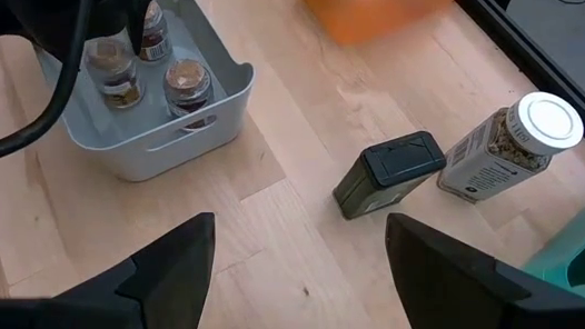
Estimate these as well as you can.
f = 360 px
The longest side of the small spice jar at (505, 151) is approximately 10.8 cm.
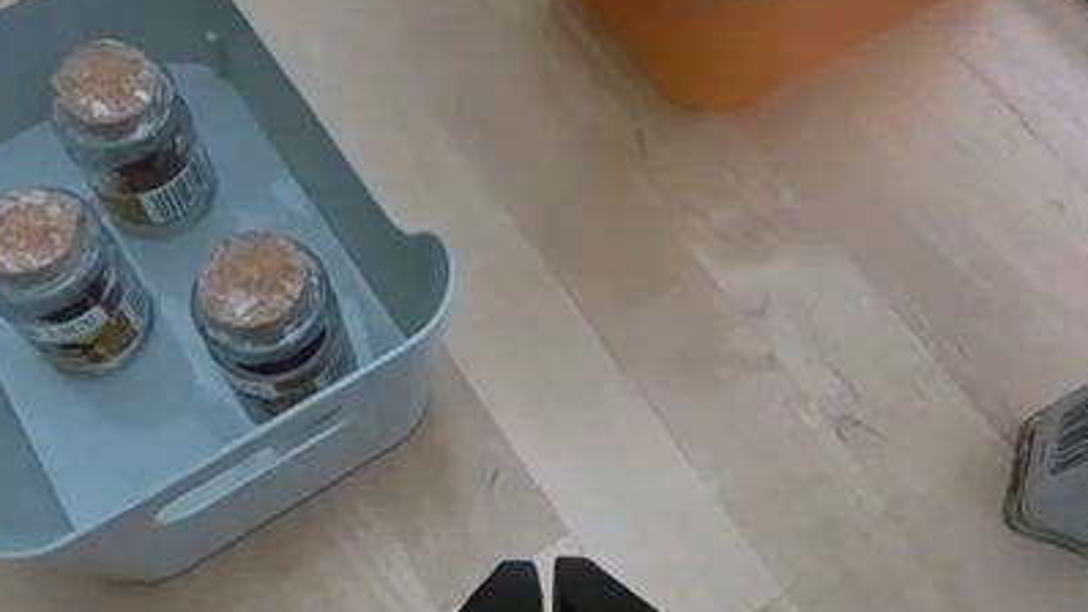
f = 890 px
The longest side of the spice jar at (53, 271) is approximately 6.2 cm.
